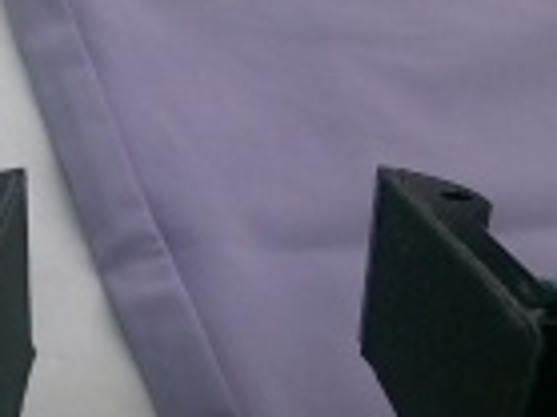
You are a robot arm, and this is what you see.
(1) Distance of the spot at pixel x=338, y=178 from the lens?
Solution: 17.1 centimeters
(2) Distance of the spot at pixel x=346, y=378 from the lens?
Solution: 14.1 centimeters
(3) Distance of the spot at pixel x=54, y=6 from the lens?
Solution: 18.0 centimeters
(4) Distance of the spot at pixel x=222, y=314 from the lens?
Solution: 14.2 centimeters
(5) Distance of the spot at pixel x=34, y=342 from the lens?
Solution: 12.7 centimeters
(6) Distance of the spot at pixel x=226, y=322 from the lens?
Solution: 14.1 centimeters
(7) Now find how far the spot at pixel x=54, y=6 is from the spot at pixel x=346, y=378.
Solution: 9.9 centimeters
